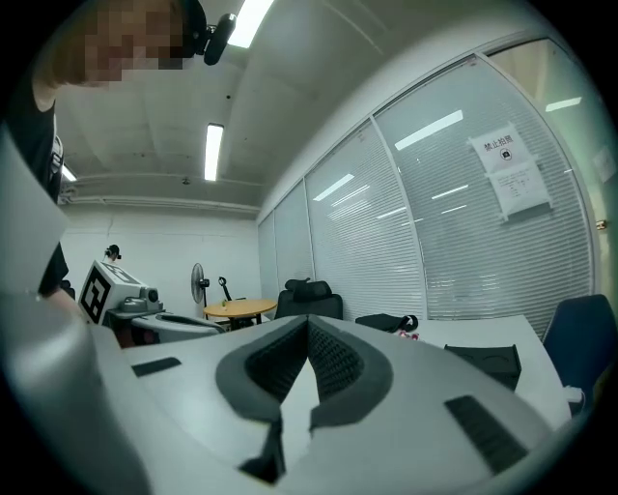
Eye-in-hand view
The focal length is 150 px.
Operator: In terms of depth, which comes first from the camera: the surface at (243, 270) or the surface at (198, 131)? Reply in plain English.
Robot: Between the surface at (198, 131) and the surface at (243, 270), the nearer to the camera turns out to be the surface at (198, 131).
Operator: Of the surface at (317, 204) and the surface at (194, 226), which has the smaller depth? Reply in plain English.
Robot: In the depth comparison of the surface at (317, 204) and the surface at (194, 226), the closer one is the surface at (317, 204).
Operator: Quick one: depth of the surface at (430, 275)? Reply in plain English.
Robot: The surface at (430, 275) appears at a camera distance of 0.71 m.
